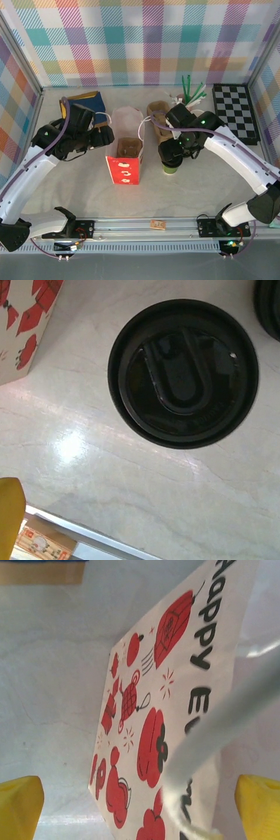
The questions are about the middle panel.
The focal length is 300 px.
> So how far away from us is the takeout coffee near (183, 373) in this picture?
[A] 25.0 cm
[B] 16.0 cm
B
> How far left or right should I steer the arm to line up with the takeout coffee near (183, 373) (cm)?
right 0.8 cm
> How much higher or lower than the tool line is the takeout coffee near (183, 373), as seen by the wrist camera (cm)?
up 0.6 cm
